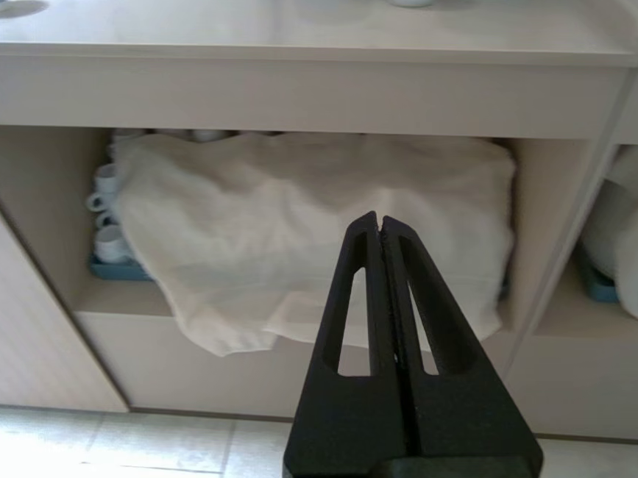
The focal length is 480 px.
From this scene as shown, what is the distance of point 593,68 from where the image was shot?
49.8cm

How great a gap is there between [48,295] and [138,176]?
0.26 m

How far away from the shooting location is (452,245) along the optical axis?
0.81 meters

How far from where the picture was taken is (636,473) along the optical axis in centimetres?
101.4

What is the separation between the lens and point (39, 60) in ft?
1.84

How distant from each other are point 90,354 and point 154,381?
15.0 cm

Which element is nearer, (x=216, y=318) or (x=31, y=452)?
(x=216, y=318)

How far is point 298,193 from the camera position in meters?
0.81

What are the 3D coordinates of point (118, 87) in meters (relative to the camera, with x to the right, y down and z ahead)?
(-0.233, -0.177, 0.573)

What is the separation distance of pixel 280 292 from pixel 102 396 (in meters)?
0.54

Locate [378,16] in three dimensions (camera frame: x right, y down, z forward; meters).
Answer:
(0.073, -0.269, 0.581)

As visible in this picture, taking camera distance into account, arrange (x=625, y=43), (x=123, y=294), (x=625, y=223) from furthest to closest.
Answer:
(x=123, y=294) → (x=625, y=223) → (x=625, y=43)

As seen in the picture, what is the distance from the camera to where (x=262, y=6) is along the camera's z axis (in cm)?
61.3

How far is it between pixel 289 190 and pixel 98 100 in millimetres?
319

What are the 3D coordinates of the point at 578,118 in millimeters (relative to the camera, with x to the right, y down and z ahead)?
(299, -139, 538)

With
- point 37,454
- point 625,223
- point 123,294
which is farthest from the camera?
point 37,454

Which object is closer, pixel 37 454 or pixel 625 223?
pixel 625 223

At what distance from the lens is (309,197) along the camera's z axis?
0.80 m

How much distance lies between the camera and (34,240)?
2.629ft

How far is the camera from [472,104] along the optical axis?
1.772 ft

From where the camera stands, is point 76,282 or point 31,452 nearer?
point 76,282

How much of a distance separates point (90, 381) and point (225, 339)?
1.272ft

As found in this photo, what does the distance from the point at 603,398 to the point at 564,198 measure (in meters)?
0.54
